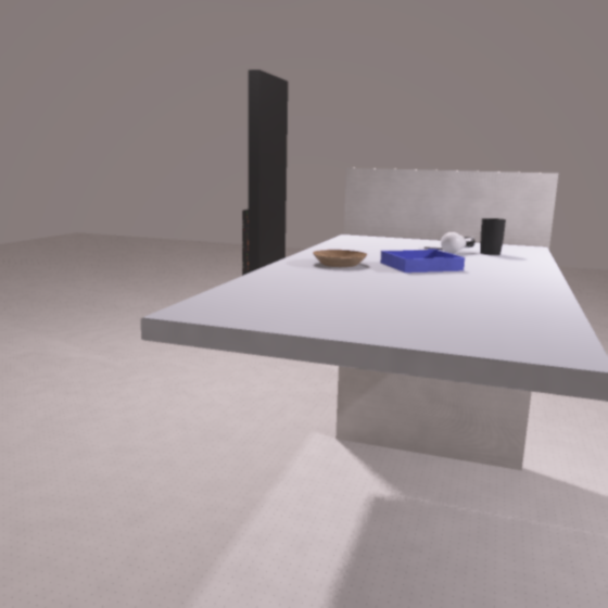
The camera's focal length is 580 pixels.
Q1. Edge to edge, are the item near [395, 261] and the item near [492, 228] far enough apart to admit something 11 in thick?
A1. no

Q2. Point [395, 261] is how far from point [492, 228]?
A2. 13 in

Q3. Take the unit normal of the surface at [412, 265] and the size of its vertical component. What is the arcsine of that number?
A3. 1°

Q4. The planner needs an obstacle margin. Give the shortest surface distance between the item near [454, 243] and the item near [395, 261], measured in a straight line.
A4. 5 in

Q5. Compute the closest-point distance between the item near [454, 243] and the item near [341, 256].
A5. 10 in

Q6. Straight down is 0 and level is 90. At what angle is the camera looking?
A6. 76°

